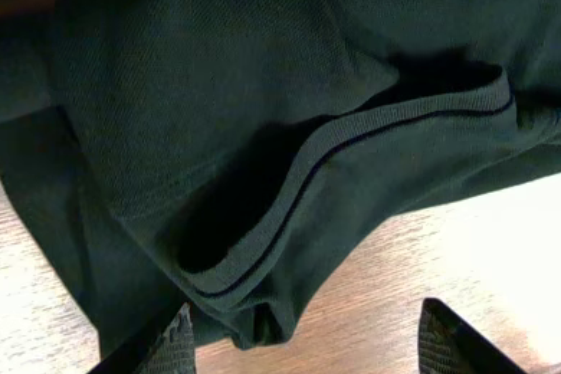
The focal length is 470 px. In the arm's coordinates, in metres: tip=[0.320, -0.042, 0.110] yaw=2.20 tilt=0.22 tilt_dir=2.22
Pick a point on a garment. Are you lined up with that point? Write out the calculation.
Garment: pixel (242, 102)
Spot straight below the gripper: (258, 157)
Gap right in the picture ≈ -0.006 m
Gap up in the picture ≈ 0.021 m
Picture right, in the arm's axes = (cos(yaw), sin(yaw)) = (cos(2.20), sin(2.20)) = (-0.589, 0.808)
Picture up, in the arm's axes = (-sin(yaw), cos(yaw)) = (-0.808, -0.589)
Move = gap right * picture right + gap up * picture up = -0.006 * (-0.589, 0.808) + 0.021 * (-0.808, -0.589) = (-0.013, -0.017) m
Goal = tip + move = (0.320, -0.042) + (-0.013, -0.017) = (0.307, -0.059) m
Distance to move = sqrt((-0.013)^2 + (-0.017)^2) = 0.021 m
Lined up (within 0.02 m)? 0.021 >= 0.02, so no
